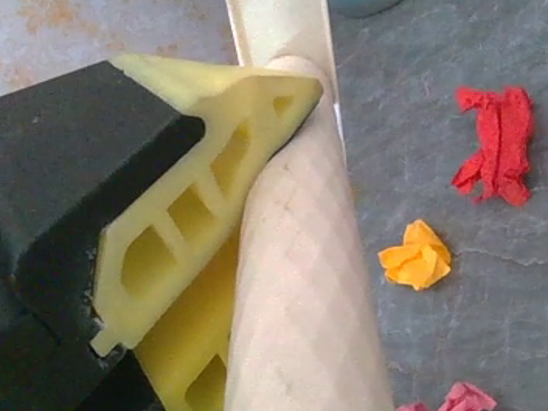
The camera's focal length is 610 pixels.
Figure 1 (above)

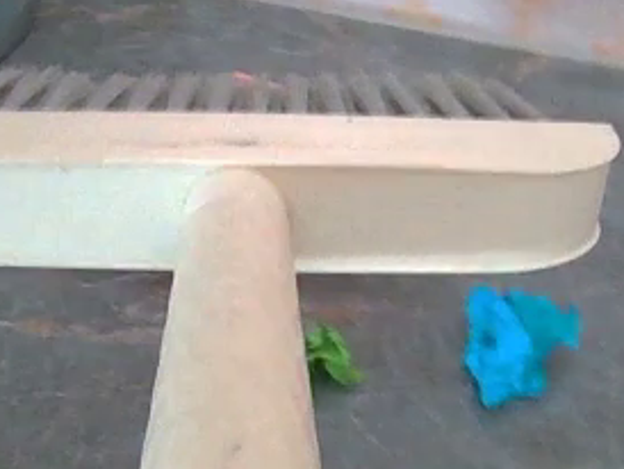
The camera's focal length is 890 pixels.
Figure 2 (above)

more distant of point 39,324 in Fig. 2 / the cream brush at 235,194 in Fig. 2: point 39,324 in Fig. 2
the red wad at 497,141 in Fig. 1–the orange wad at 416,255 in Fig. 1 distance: 8.4 centimetres
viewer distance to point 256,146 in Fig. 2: 17.0 centimetres
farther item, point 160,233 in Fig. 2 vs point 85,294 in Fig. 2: point 85,294 in Fig. 2
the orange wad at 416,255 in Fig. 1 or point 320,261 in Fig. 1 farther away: the orange wad at 416,255 in Fig. 1
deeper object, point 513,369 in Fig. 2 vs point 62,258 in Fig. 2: point 513,369 in Fig. 2
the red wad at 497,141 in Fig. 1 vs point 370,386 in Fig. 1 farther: the red wad at 497,141 in Fig. 1
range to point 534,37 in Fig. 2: 58.6 centimetres
